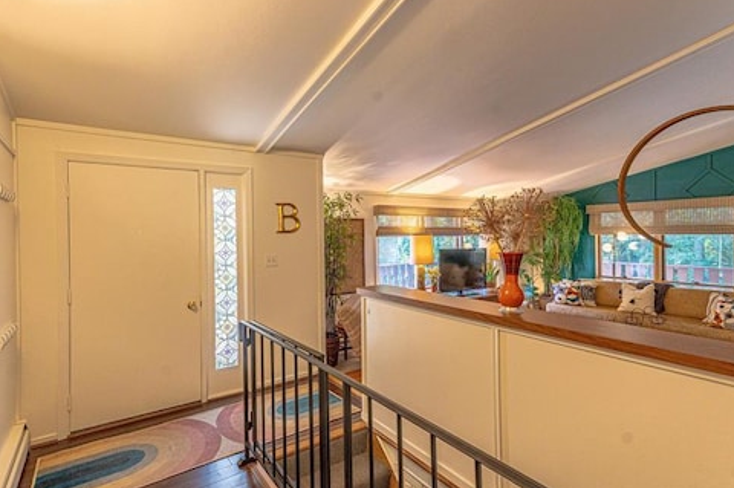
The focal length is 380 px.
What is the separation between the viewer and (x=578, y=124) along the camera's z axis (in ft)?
13.1

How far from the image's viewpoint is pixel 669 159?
19.9ft

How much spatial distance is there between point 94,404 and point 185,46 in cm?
264

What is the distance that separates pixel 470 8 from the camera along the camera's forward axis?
202cm

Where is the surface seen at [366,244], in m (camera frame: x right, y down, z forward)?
(-0.03, -0.01, 6.19)

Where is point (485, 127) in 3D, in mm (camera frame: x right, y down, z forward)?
(1178, -1172, 3852)

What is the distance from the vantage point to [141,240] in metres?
2.99

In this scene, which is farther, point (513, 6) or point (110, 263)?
point (110, 263)

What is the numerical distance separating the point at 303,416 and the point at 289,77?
2467mm

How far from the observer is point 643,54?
8.98ft

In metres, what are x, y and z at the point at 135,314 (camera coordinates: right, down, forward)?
(-1.85, 0.56, 2.97)

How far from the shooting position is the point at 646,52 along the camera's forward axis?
272cm

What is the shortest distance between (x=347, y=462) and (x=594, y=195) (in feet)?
23.9

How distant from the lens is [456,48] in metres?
2.36

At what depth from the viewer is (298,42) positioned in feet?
6.78

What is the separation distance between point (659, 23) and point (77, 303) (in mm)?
4352

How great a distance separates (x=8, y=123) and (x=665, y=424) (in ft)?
12.5

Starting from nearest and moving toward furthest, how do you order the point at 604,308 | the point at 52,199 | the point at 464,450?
the point at 464,450, the point at 52,199, the point at 604,308

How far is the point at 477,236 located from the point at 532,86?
4843 mm

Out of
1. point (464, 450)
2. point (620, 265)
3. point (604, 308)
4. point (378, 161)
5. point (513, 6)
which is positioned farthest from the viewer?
point (620, 265)

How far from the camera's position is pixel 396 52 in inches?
92.3

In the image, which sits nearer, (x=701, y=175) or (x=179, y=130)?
(x=179, y=130)

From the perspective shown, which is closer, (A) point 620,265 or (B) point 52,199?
(B) point 52,199
